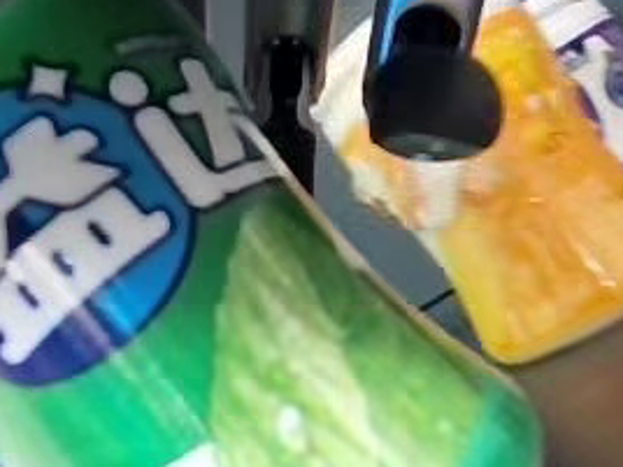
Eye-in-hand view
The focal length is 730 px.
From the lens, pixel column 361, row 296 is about 7.4 cm away.
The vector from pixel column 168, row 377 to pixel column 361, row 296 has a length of 2.1 cm.
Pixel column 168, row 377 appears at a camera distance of 6.6 cm.
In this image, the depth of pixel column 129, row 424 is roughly 6.6 cm.
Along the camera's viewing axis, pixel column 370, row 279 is 7.6 cm out.
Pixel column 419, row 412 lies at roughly 7.0 cm from the camera.
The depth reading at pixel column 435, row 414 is 7.0 cm.
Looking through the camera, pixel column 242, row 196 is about 7.2 cm away.
